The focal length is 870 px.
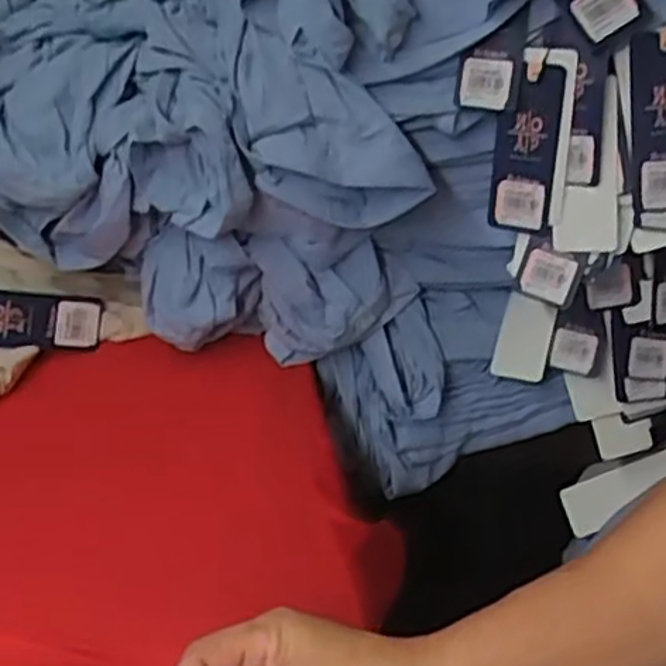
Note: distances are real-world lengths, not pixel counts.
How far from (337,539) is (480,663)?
0.174m

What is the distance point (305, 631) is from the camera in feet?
1.287

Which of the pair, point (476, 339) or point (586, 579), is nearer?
point (586, 579)

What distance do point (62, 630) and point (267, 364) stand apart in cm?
26.6

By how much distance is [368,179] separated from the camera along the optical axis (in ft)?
1.957

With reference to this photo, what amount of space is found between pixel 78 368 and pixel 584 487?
1.468ft

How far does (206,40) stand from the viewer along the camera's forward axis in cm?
59.7

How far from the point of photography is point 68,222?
0.638m

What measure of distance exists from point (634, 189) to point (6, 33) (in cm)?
46.2

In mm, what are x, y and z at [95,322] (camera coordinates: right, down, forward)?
(-192, -9, 714)

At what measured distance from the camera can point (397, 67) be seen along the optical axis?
586 mm

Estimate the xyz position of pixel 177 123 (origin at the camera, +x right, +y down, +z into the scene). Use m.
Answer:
(-0.104, -0.141, 0.586)

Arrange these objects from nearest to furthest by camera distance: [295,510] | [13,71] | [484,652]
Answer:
[484,652]
[295,510]
[13,71]

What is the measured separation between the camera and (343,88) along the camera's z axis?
1.898 ft

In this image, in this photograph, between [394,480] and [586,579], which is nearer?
[586,579]

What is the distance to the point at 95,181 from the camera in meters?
0.619

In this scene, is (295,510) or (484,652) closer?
(484,652)

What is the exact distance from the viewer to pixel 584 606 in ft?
1.253

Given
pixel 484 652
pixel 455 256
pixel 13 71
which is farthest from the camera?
pixel 455 256

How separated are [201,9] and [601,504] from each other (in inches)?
20.94

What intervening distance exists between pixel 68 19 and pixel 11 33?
0.044m

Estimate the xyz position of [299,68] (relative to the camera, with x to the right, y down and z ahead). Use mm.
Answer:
(-22, -175, 573)

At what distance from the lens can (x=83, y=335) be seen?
2.344 feet
